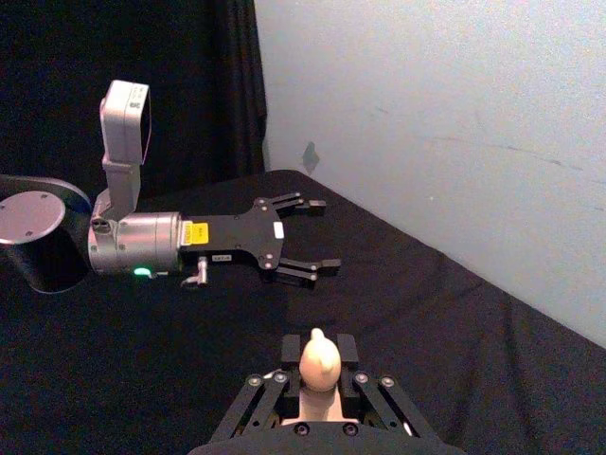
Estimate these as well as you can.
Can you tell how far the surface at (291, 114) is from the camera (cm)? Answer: 83.4
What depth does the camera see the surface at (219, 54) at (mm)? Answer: 869
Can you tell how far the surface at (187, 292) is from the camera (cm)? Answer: 48.9
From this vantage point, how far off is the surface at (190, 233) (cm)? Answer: 34.6
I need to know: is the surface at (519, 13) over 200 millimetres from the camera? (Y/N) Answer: Y
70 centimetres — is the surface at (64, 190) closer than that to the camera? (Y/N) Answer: Y
